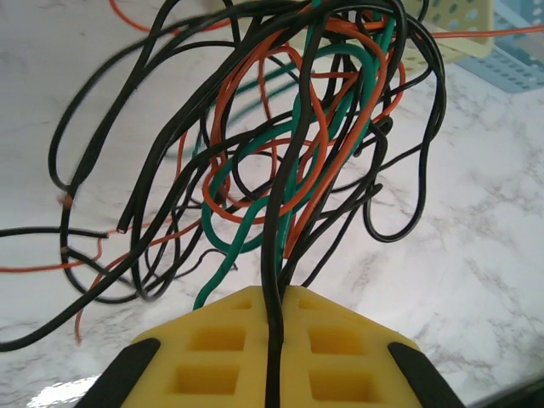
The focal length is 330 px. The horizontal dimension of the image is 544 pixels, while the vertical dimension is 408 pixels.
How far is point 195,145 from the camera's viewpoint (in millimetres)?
227

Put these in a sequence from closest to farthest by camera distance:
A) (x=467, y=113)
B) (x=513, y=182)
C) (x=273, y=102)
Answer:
(x=273, y=102), (x=467, y=113), (x=513, y=182)

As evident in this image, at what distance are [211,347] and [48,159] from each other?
17.7 centimetres

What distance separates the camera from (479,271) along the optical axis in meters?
0.376

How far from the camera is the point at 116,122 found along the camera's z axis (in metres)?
0.210

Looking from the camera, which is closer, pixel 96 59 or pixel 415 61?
pixel 96 59

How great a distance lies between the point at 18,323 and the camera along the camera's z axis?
0.601 ft

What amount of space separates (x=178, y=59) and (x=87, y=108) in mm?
69

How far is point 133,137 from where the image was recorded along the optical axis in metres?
0.214

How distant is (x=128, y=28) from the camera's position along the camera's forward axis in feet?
0.703

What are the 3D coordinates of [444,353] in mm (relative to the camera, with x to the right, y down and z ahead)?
(182, 157, 344)

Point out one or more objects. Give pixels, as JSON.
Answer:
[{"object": "black cable", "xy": [274, 255]}]

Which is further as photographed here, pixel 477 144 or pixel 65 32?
pixel 477 144

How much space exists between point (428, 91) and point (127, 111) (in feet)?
0.973

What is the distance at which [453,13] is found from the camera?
277 mm

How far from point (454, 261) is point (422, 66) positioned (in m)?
0.206

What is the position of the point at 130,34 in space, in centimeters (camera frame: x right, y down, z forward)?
(-9.2, -11.0, 21.5)

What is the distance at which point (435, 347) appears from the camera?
0.338 m
